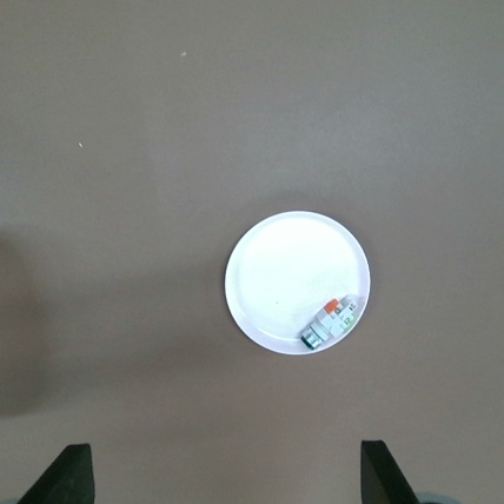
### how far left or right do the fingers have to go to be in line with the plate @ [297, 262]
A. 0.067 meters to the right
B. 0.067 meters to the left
A

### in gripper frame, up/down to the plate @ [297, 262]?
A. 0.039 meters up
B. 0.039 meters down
A

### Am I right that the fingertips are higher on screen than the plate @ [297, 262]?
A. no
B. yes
A

